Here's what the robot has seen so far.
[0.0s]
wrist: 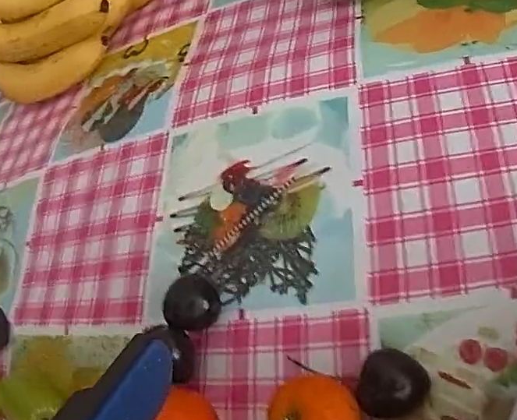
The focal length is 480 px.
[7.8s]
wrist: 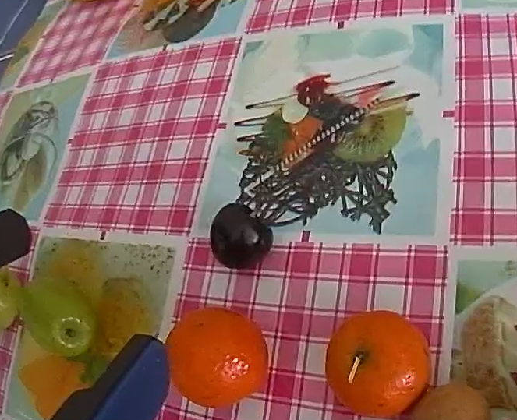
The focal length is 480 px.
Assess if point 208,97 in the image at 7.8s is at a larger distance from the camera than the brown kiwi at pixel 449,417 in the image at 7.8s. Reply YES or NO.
YES

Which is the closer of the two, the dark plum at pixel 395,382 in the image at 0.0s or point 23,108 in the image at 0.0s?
the dark plum at pixel 395,382 in the image at 0.0s

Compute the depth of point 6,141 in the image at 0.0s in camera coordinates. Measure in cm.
42.7 cm

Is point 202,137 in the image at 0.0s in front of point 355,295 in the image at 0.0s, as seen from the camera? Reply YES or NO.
NO

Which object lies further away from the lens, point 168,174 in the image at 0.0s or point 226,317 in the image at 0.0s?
point 168,174 in the image at 0.0s

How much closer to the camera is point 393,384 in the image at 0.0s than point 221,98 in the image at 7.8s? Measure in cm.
10.2 cm

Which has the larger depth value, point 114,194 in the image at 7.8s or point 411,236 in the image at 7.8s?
point 114,194 in the image at 7.8s

